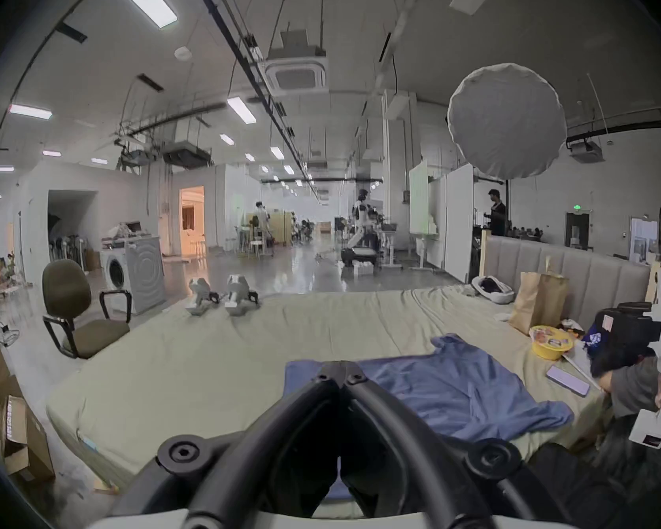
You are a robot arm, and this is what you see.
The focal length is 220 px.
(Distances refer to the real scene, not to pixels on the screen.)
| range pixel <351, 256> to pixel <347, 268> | 26cm |
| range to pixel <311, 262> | 515cm |
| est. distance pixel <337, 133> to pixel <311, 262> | 515cm |
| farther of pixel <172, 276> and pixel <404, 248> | pixel <404, 248> |
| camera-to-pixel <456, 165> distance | 612cm |
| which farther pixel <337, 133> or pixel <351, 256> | pixel <337, 133> |
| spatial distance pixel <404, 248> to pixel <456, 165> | 350cm |
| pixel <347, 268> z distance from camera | 445cm |
